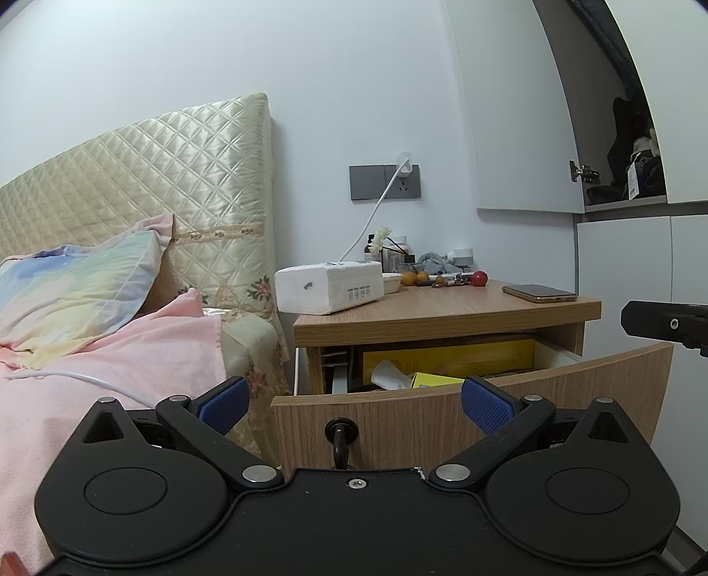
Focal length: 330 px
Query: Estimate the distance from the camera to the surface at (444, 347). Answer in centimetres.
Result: Its depth is about 42.7 centimetres.
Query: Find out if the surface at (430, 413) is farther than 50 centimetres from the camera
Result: nope
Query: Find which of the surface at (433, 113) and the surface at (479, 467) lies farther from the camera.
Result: It would be the surface at (433, 113).
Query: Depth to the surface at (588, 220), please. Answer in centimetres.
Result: Approximately 74.9 centimetres.
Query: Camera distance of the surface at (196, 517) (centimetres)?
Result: 4.3 centimetres from the camera.
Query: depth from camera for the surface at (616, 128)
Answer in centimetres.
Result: Somewhere near 70.4 centimetres.
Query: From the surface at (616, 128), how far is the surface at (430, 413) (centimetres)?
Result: Estimated: 109.7 centimetres.
